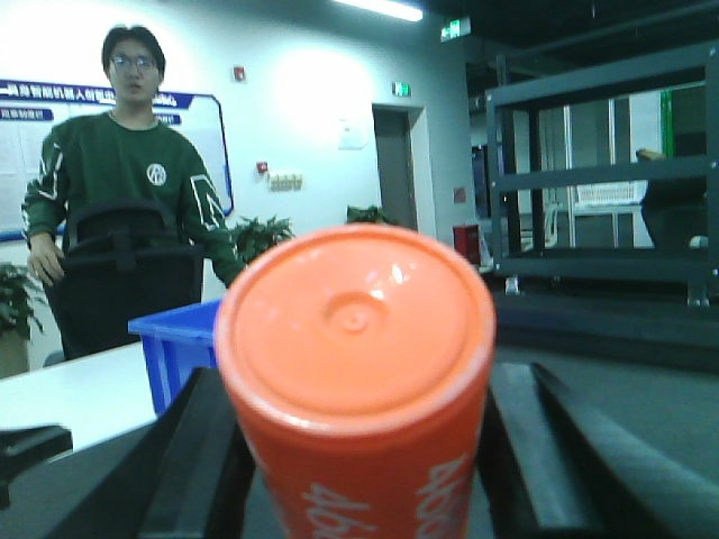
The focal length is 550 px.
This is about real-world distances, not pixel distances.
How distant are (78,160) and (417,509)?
6.067 feet

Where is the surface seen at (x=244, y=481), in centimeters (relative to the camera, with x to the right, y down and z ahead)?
(-2.0, 3.9, 9.5)

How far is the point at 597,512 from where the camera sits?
7.5 centimetres

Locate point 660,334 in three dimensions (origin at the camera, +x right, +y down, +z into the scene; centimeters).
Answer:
(49.7, 13.7, 91.7)

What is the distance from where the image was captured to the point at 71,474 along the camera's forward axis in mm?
781

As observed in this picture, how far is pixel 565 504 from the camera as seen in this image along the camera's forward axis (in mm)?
75

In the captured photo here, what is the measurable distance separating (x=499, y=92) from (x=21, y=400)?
4.829ft

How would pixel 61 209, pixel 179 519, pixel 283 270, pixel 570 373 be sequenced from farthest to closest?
pixel 61 209 > pixel 570 373 > pixel 283 270 > pixel 179 519

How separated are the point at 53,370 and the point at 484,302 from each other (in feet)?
4.914

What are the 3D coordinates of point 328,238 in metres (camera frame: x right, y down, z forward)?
(-0.005, -0.002, 0.099)

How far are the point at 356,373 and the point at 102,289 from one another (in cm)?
168.9

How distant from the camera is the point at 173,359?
88.0cm

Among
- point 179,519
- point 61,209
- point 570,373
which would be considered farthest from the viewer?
point 61,209

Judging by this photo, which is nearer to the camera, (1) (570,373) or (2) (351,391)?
(2) (351,391)

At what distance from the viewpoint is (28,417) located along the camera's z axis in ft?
3.368

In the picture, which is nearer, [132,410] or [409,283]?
[409,283]

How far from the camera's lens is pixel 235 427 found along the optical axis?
0.091m

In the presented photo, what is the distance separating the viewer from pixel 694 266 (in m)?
1.401

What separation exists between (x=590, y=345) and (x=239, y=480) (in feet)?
3.361

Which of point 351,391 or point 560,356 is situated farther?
point 560,356

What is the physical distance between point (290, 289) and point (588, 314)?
1.012 m

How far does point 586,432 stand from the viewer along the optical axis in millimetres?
82

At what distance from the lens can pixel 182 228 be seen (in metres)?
1.808
